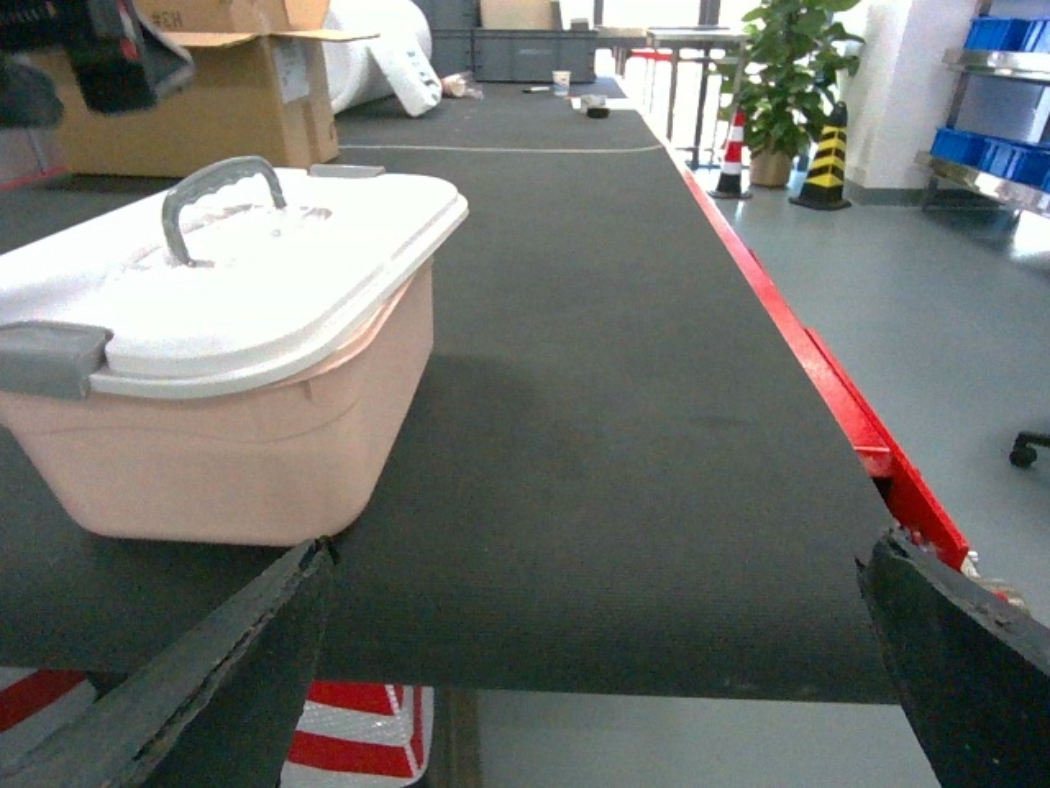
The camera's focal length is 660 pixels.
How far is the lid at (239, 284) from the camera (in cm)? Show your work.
True span ≈ 22.3 cm
Opposite edges: (62, 321), (442, 242)
Span in pixels = √((442 − 62)² + (321 − 242)²) = 388 px
Distance from the camera = focal length × true span / span in pixels = 660 × 22.3 / 388 = 37.9 cm
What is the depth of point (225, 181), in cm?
41.5
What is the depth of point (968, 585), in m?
0.081
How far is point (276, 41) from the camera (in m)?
1.197
